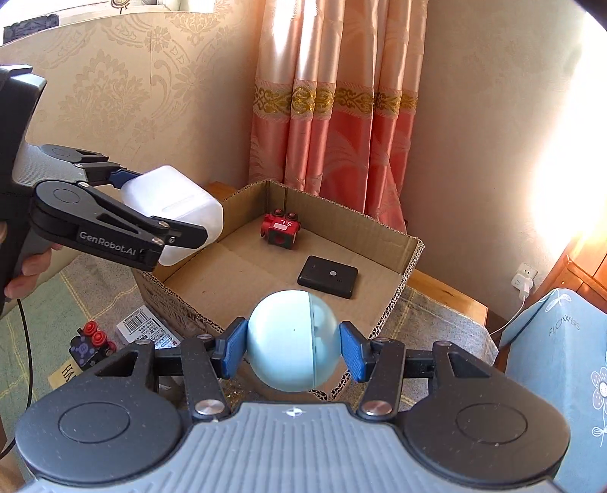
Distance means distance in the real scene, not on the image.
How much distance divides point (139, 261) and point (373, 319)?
0.25m

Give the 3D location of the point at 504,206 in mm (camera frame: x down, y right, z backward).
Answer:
(-187, 735, -774)

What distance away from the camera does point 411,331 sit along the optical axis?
0.32 m

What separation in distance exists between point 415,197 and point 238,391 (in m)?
0.94

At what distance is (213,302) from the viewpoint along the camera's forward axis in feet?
1.02

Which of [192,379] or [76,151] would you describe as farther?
[76,151]

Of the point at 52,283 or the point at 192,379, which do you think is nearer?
the point at 192,379

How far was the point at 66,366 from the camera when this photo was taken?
0.756 feet

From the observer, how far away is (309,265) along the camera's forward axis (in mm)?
358

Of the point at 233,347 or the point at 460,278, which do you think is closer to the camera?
the point at 233,347

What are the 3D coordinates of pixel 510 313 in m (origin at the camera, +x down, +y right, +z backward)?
(0.222, 0.914, -0.918)

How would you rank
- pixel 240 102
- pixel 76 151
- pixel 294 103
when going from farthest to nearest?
pixel 240 102 > pixel 294 103 > pixel 76 151

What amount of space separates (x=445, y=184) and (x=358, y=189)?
0.41 meters

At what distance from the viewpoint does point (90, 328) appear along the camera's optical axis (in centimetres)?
24.5

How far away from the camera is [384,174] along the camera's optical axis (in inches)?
28.03

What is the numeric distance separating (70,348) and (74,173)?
0.19m

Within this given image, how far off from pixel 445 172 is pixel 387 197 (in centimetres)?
25.1

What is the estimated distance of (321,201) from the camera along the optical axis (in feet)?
1.28

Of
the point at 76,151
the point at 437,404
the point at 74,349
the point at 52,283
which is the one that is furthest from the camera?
the point at 52,283

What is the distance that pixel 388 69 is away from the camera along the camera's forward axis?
53.5cm

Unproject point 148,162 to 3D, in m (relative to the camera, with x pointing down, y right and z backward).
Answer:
(-0.169, -0.251, -0.422)

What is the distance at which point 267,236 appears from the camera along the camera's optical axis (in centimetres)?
40.6

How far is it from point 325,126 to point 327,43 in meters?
0.17
